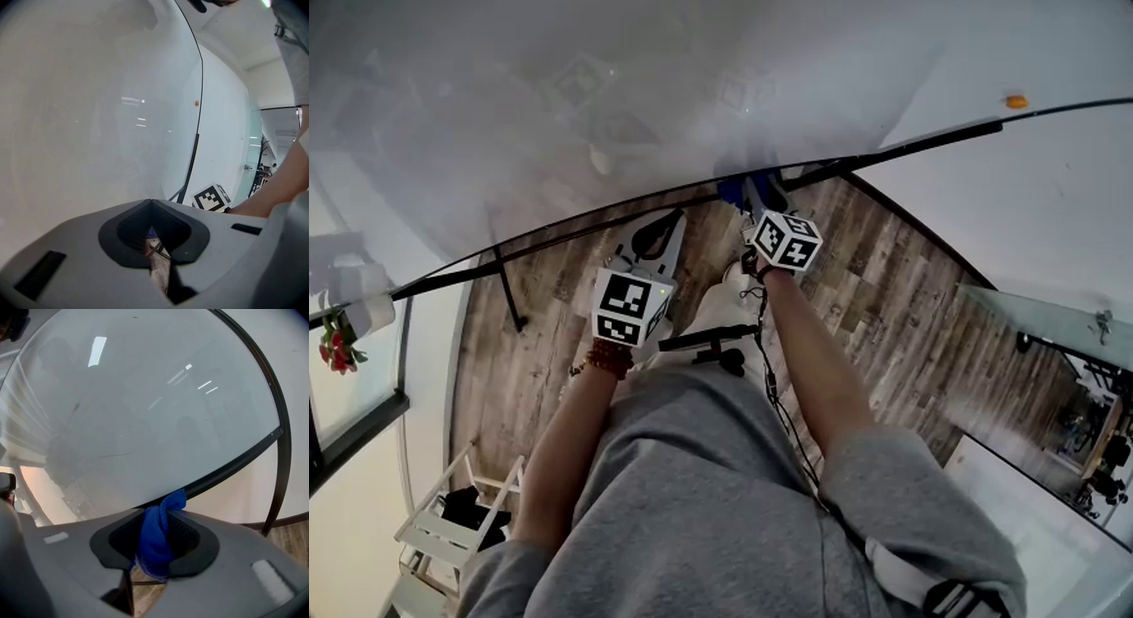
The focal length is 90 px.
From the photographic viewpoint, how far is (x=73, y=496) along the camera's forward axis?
10.8 centimetres

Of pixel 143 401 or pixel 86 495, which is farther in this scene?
pixel 86 495

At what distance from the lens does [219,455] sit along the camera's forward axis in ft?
0.32

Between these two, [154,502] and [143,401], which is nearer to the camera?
[143,401]

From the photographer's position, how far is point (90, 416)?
8.5 cm

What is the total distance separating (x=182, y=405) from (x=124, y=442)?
0.07 meters

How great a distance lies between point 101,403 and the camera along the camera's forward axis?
0.271ft

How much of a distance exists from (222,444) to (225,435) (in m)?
0.01

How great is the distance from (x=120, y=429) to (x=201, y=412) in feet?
0.30

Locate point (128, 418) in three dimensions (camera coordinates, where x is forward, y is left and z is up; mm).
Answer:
(88, 27, 46)

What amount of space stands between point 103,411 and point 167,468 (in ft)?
0.32

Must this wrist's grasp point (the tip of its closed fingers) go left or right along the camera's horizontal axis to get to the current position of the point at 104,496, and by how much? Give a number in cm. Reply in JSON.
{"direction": "left", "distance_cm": 5.9}

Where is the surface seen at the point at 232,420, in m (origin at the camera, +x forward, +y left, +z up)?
(0.088, -0.097, 0.054)

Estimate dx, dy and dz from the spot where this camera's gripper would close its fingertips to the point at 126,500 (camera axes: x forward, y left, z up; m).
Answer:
(0.001, 0.029, 0.007)

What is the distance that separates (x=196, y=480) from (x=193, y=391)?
103mm

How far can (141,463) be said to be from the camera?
0.10 metres

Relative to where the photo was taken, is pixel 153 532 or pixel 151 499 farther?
pixel 151 499

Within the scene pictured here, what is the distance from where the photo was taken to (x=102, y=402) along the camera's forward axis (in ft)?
0.27

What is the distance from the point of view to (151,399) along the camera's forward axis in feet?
0.27

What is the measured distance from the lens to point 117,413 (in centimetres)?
8.6

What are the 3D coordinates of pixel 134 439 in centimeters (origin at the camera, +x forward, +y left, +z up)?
(9.3, 2.1, 2.5)

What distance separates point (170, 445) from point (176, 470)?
2.9cm

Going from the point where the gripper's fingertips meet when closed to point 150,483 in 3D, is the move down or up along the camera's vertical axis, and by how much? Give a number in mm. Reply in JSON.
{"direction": "up", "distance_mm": 30}

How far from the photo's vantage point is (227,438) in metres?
0.09

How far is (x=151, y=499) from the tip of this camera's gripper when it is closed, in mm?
10
